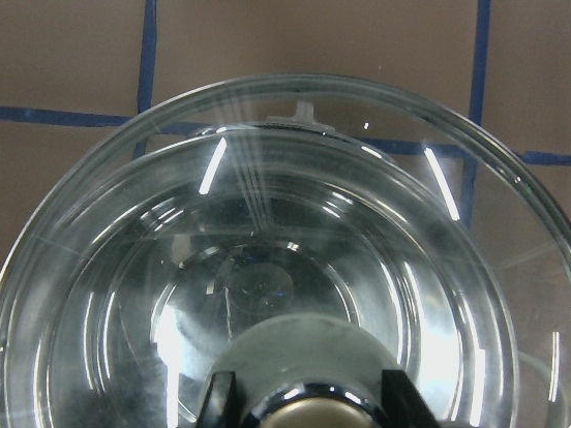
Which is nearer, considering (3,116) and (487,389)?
(487,389)

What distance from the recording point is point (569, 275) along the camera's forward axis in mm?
190

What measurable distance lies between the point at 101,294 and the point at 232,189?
0.076 metres

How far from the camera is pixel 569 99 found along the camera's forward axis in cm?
36.7

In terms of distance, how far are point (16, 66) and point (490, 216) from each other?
35.7 cm

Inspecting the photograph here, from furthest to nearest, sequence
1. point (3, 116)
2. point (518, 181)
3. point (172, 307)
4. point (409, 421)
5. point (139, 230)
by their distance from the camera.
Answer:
point (3, 116) → point (172, 307) → point (139, 230) → point (518, 181) → point (409, 421)

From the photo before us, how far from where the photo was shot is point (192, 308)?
0.251 meters

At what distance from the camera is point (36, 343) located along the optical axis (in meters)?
0.189

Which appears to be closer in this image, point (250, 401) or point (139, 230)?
point (250, 401)

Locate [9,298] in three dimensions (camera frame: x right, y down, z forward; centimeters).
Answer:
(-10.4, 3.2, 17.9)

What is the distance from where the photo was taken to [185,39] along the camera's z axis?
1.120 feet

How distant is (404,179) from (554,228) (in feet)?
0.203

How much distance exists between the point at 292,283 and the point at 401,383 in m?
0.139

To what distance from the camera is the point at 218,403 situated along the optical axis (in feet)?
0.431

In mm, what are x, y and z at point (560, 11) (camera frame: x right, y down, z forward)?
(204, -151, 365)

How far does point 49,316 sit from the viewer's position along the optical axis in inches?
7.55

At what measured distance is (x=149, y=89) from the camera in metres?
0.340

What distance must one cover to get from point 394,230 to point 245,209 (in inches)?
2.86

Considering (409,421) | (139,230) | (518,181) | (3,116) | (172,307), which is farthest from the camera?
(3,116)

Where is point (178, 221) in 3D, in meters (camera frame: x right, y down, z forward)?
(-0.050, 0.004, 0.225)

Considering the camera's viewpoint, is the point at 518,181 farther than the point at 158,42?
No

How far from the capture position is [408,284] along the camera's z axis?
246 mm
